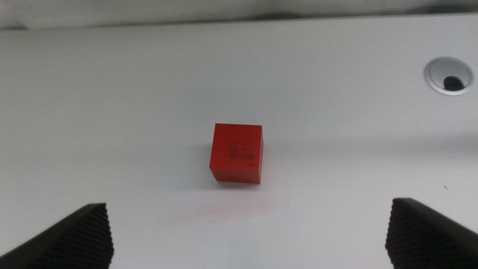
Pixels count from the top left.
Along the gripper's pointing direction, how far is the fingertip plane from the red cube located at (236, 152)?
Answer:
22.0 cm
Would the gripper still be short of the round grey grommet located at (449, 75) after advancing 71 cm in the direction it points?
Answer:
No
Left or right of the claw is the round grey grommet located at (449, 75)?
Answer:
Right
Is the tool tip left of the red cube located at (236, 152)?
Answer:
No
